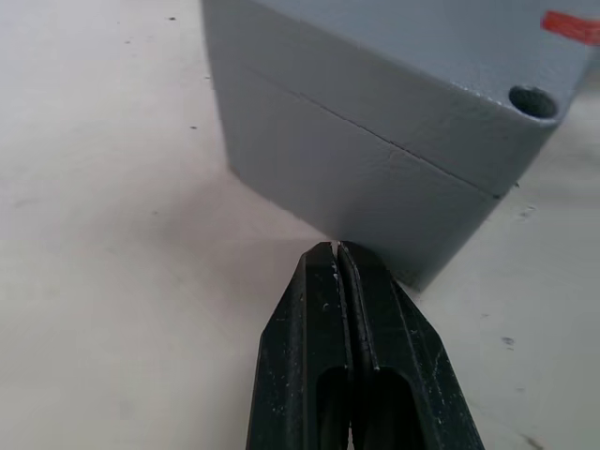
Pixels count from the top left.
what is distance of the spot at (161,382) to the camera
8.1 centimeters.
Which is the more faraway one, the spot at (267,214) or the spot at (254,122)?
The spot at (267,214).
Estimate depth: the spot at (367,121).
6.6 centimeters.
